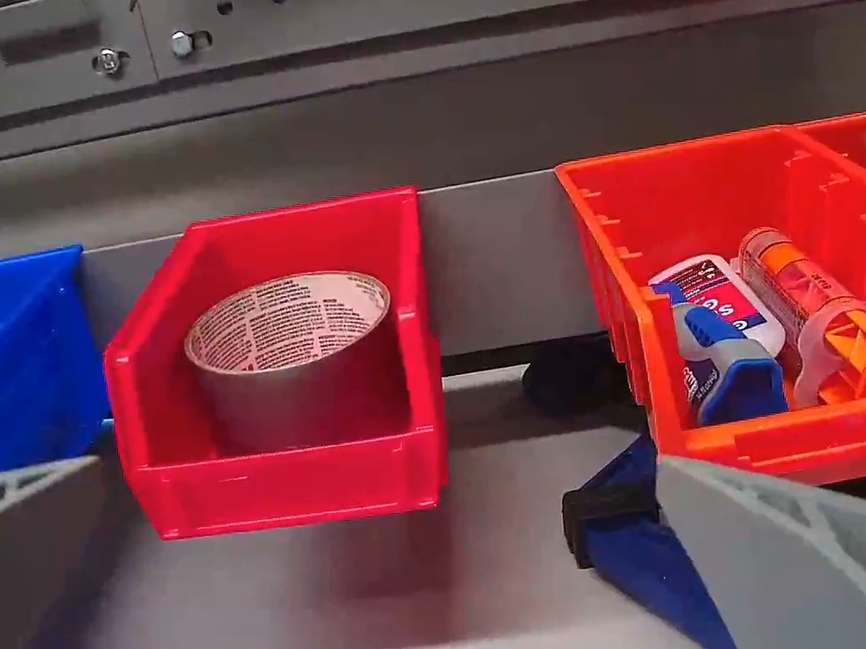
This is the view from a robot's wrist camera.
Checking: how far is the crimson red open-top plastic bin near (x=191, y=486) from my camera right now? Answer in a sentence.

The distance from the camera to the crimson red open-top plastic bin near (x=191, y=486) comes out to 266 millimeters.

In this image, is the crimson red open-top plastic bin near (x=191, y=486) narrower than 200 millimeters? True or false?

True.

